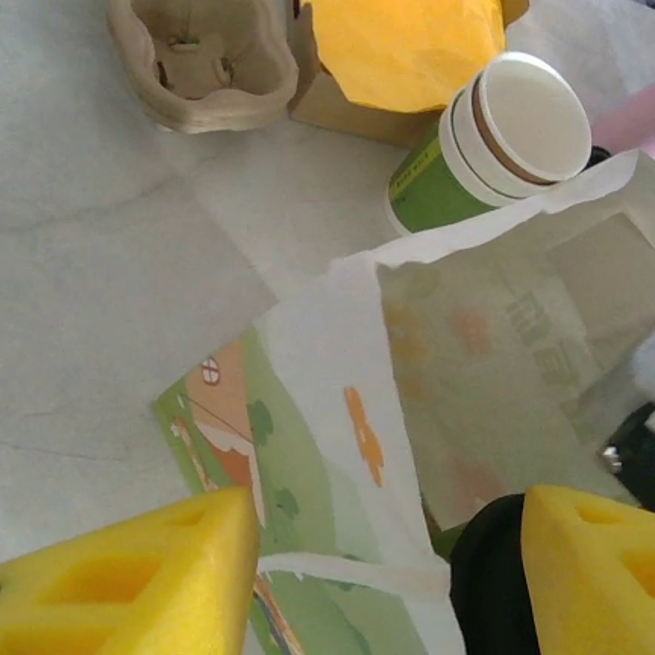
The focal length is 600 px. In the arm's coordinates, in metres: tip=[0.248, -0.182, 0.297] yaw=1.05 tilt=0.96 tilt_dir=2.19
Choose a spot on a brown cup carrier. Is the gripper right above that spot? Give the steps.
Brown cup carrier: at (202, 47)
Where the gripper would land: (117, 529)
Offset right in the image ≈ 0.004 m
Offset up in the image ≈ 0.305 m
Image right, in the arm's axes = (cos(yaw), sin(yaw)) = (cos(1.05), sin(1.05)) = (0.498, 0.867)
Image up, in the arm's axes = (-sin(yaw), cos(yaw)) = (-0.867, 0.498)
Move = offset right × image right + offset up × image up = 0.004 × (0.498, 0.867) + 0.305 × (-0.867, 0.498) = (-0.262, 0.155) m
New position = tip + move = (0.248, -0.182) + (-0.262, 0.155) = (-0.014, -0.027) m
Length of the move = √((-0.262)² + 0.155²) = 0.304 m
Lined up (within 0.02 m)? 0.304 ≥ 0.02, so no
